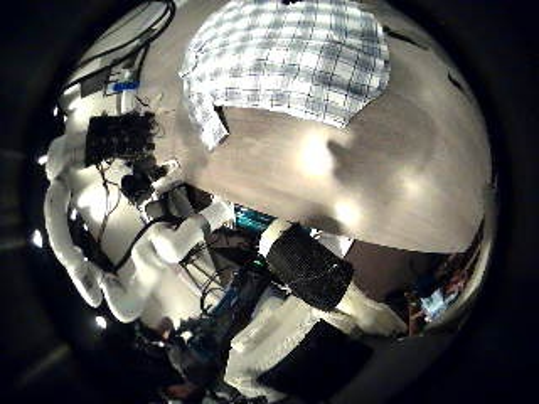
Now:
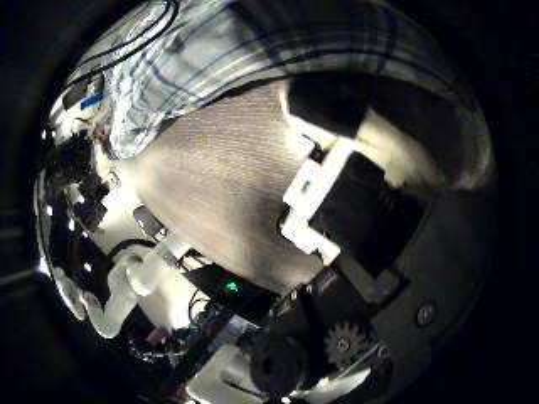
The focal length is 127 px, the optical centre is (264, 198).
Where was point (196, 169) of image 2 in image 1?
[297, 124]
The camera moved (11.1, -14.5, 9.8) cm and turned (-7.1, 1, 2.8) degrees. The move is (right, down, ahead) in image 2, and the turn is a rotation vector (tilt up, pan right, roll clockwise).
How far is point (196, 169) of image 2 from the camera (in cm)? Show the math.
Same point in image 1: (297, 124)
Lens distortion: too large to triangulate
Depth by eye ≈ 10.2 cm
